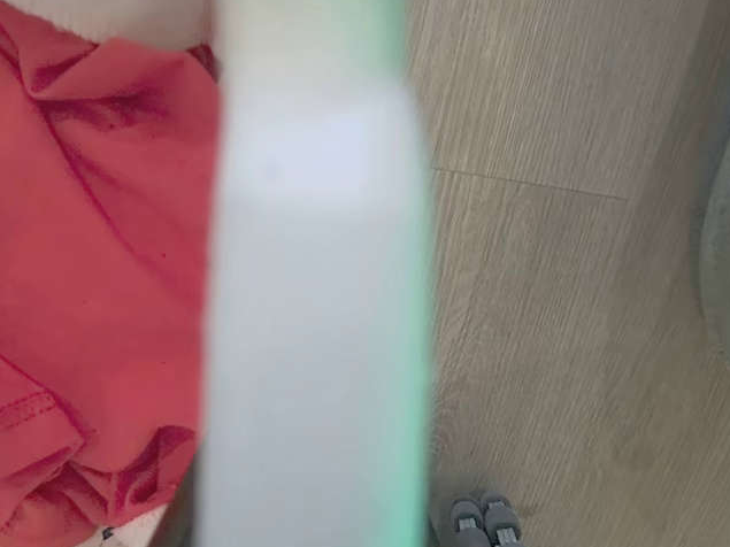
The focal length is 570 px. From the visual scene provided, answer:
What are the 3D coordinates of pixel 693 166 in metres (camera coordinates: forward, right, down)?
(0.414, 0.218, -0.071)

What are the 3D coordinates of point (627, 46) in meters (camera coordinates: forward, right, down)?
(0.393, 0.166, -0.145)

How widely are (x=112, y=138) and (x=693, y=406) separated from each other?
466 mm

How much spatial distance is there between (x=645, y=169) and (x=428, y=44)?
169 mm

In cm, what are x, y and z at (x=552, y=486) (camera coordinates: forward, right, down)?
(47.3, 14.9, 17.2)

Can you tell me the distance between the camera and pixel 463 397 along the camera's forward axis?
1.468ft

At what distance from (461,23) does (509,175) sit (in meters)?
0.105

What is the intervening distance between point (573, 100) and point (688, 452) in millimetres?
290

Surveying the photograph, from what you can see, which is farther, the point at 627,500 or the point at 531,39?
the point at 627,500

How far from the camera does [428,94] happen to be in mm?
399

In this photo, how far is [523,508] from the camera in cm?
47.5

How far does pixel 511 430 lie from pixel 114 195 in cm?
37.6

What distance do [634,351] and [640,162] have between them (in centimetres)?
13.8

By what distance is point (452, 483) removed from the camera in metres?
0.468

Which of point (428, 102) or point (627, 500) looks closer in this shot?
point (428, 102)

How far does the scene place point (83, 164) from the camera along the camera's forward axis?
165mm

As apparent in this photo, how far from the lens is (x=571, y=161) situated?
41.1cm

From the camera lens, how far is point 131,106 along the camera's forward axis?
6.58 inches

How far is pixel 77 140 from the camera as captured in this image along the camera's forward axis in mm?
163

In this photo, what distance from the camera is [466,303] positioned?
0.433 meters
